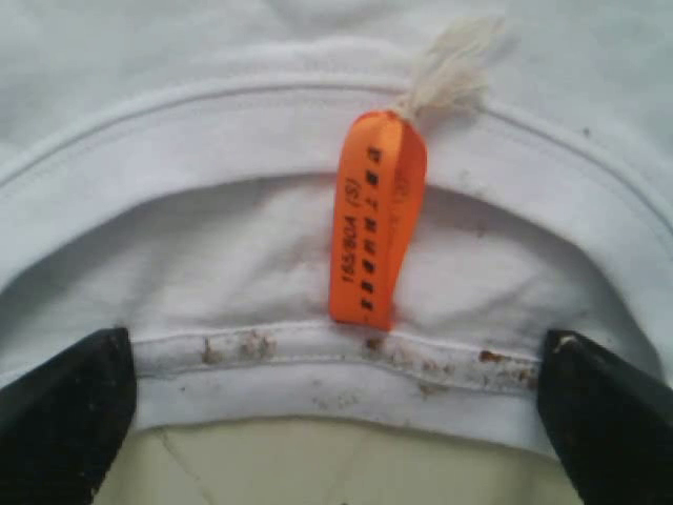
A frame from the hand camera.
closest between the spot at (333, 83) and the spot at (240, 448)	spot at (333, 83)
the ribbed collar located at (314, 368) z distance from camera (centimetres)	12.6
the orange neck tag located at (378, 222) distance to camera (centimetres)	10.5
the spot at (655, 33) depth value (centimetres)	10.5
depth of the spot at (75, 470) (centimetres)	9.6
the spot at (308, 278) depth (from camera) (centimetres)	11.9
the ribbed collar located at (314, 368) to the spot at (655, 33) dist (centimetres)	10.3
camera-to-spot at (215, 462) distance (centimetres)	13.5
